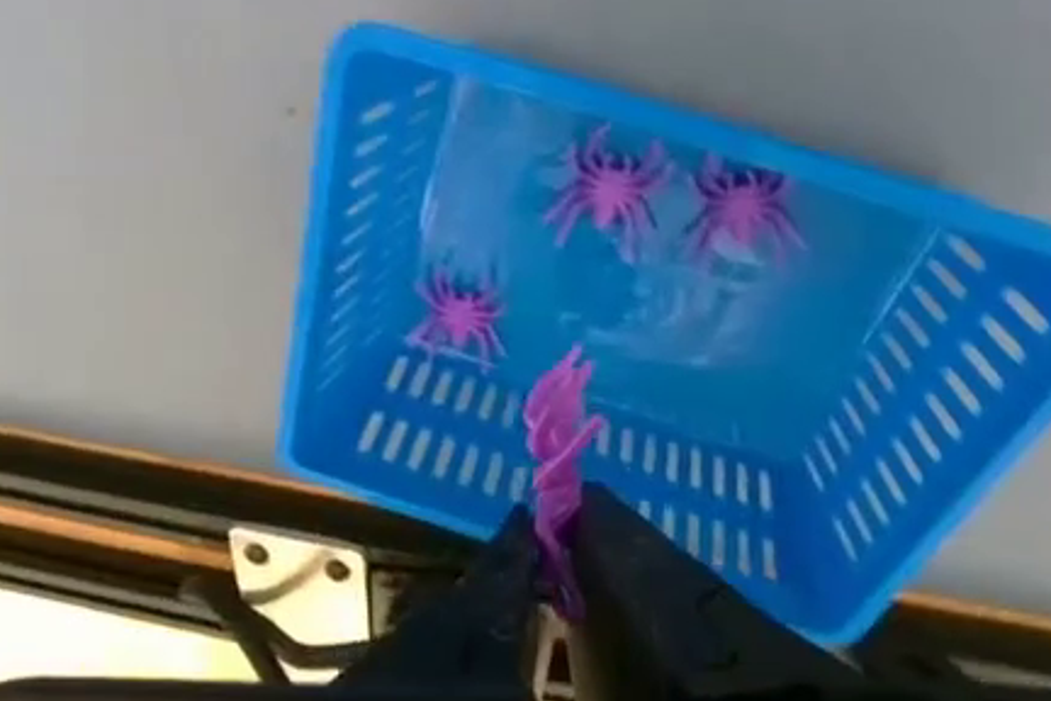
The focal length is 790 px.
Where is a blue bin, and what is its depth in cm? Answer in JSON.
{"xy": [388, 234], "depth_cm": 20.4}
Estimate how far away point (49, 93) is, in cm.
22.2
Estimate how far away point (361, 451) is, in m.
0.21
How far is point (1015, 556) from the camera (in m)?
0.25
